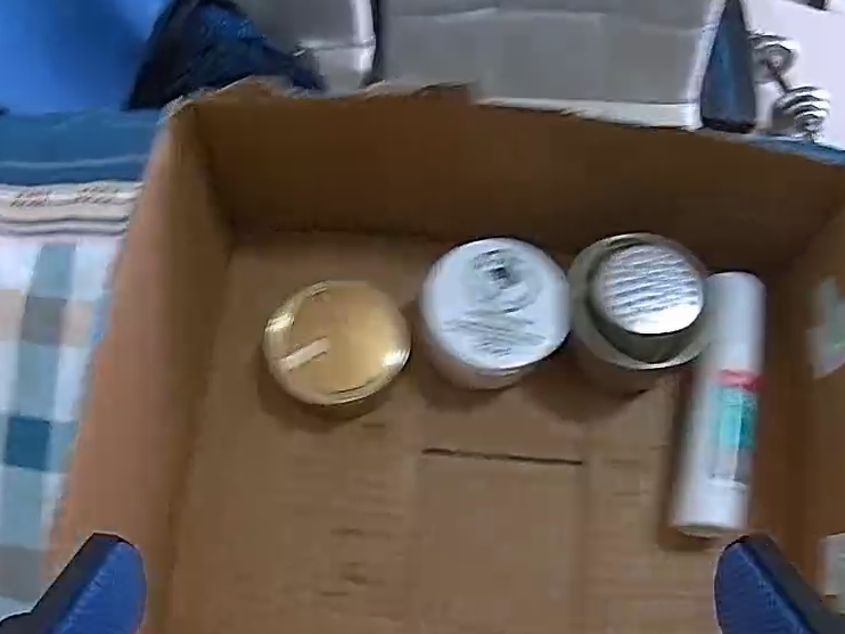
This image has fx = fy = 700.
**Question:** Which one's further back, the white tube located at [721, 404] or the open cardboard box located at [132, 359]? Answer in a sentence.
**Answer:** Between the white tube located at [721, 404] and the open cardboard box located at [132, 359], the more distant from the lens is the white tube.

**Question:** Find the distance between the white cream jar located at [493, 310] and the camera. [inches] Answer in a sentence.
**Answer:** From the lens, the white cream jar located at [493, 310] is about 13.3 in away.

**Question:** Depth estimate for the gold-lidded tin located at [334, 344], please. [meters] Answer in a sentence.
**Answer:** The estimated depth of the gold-lidded tin located at [334, 344] from the camera is 0.339 m.

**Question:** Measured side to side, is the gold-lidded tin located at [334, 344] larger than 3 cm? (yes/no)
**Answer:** Yes

